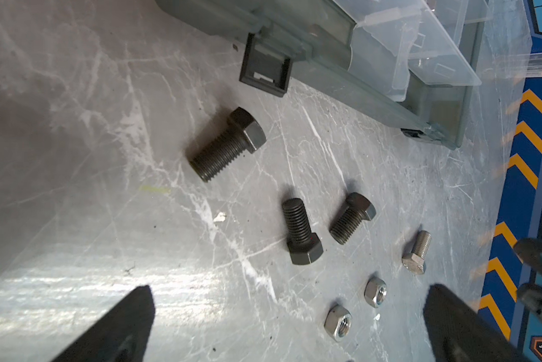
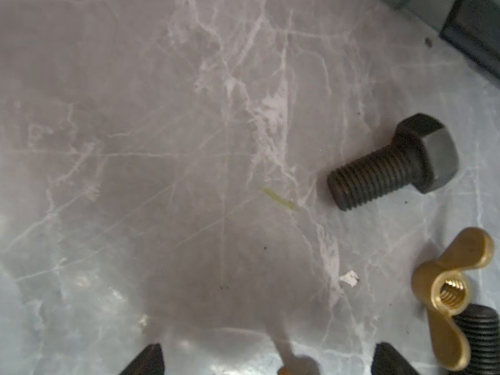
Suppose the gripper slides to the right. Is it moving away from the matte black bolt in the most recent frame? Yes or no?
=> No
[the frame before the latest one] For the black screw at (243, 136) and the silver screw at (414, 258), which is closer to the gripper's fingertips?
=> black screw
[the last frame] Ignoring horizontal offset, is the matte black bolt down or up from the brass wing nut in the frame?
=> up
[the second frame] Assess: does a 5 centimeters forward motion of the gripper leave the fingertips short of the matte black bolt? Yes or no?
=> No
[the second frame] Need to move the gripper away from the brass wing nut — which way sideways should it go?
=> left
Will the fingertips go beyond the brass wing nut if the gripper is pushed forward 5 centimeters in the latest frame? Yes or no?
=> Yes
